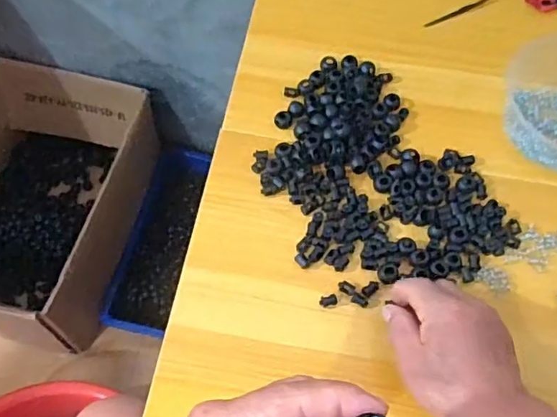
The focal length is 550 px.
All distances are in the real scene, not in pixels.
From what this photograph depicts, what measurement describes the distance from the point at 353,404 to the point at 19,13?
2.877ft

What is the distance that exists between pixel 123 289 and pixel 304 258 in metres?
0.567

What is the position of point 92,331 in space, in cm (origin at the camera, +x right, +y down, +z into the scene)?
(-32.2, 21.4, 91.7)

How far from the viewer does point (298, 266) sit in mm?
475

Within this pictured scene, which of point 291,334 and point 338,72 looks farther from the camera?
point 338,72

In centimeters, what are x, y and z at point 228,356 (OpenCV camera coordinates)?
(-4.1, 12.2, 44.1)

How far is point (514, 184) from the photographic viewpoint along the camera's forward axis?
51.4 cm

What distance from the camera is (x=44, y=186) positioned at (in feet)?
3.518

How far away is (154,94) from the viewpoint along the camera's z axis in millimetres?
989

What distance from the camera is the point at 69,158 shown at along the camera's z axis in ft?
3.557

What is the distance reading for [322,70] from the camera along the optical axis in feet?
1.899

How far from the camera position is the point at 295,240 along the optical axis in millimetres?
486

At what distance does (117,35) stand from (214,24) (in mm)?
169

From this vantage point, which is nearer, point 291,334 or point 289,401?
point 289,401

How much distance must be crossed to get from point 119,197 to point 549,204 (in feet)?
2.170

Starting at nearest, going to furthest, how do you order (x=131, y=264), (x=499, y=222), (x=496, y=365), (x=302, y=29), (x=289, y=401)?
(x=289, y=401) < (x=496, y=365) < (x=499, y=222) < (x=302, y=29) < (x=131, y=264)

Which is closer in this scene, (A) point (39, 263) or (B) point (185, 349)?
(B) point (185, 349)

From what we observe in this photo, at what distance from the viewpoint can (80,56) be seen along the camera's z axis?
0.945 m

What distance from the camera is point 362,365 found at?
0.446 m

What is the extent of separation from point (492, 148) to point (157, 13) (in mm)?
531

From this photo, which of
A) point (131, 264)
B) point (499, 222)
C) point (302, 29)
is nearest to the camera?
point (499, 222)

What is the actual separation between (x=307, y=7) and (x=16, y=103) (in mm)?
637

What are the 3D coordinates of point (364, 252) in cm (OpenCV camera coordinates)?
(7.5, 3.9, 48.2)
